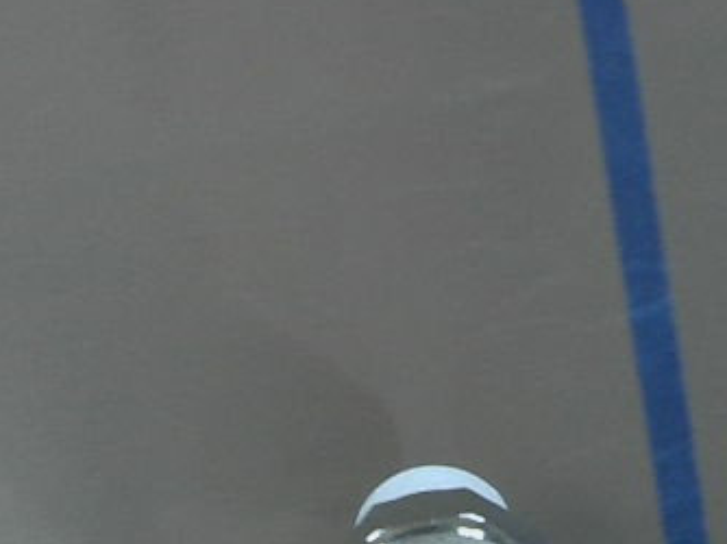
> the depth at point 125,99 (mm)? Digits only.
222
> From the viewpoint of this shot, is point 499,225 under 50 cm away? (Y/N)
Y
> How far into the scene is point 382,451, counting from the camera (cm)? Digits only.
23.7
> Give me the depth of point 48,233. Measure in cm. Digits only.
22.8
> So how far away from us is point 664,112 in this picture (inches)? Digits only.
8.8
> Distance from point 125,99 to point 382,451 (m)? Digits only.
0.099
